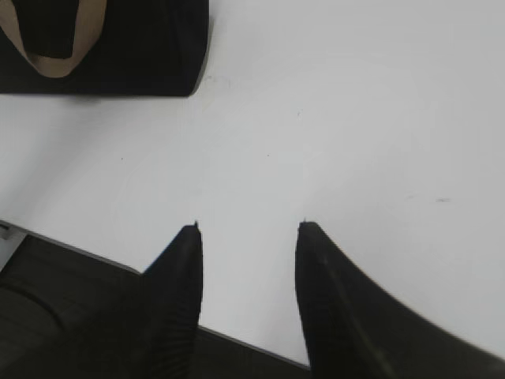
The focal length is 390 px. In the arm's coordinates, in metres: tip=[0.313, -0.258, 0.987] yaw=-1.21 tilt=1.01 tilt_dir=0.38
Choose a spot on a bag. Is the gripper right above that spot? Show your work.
Bag: at (64, 46)
Spot straight below the gripper: (254, 357)
Error right in the image ~ -0.186 m
Error up in the image ~ 0.281 m
Image right, in the arm's axes = (cos(yaw), sin(yaw)) = (cos(-1.21), sin(-1.21)) = (0.353, -0.936)
Image up, in the arm's axes = (-sin(yaw), cos(yaw)) = (0.936, 0.353)
Move = error right * image right + error up * image up = -0.186 * (0.353, -0.936) + 0.281 * (0.936, 0.353) = (0.197, 0.273) m
Goal = tip + move = (0.313, -0.258) + (0.197, 0.273) = (0.510, 0.015) m
Distance to move = sqrt(0.197**2 + 0.273**2) = 0.337 m
Lined up (within 0.02 m)? 0.337 >= 0.02, so no
